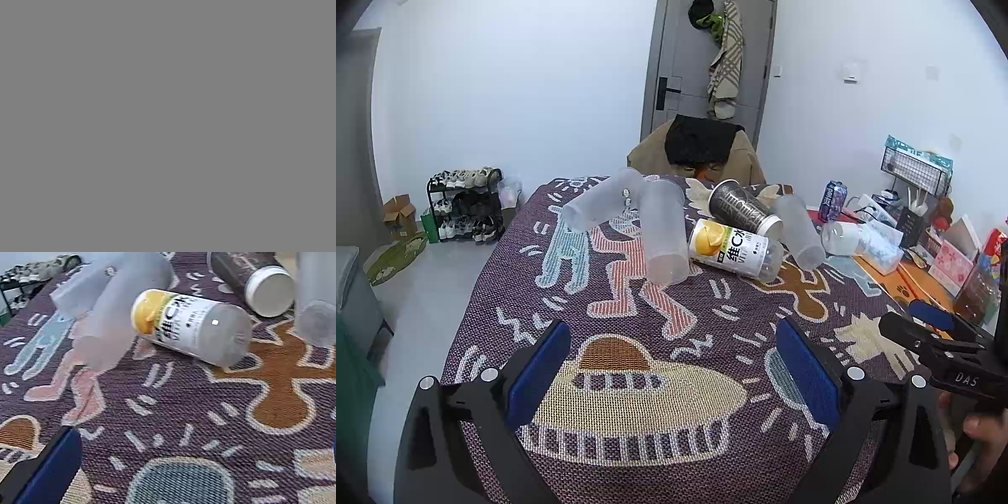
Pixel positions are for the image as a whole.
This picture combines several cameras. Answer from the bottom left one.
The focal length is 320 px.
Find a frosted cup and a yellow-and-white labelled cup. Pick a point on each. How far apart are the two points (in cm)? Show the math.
Frosted cup: at (323, 285), depth: about 32.5 cm
Yellow-and-white labelled cup: at (192, 327), depth: about 30.7 cm
Offset across the image: about 14.7 cm
Depth offset = 32.5 - 30.7 = 1.8 cm
Total distance = sqrt(offset across the image^2 + depth offset^2) = sqrt(14.7^2 + 1.8^2) = 14.8 cm
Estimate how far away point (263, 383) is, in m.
0.296
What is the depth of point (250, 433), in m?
0.250
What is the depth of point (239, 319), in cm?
30.9
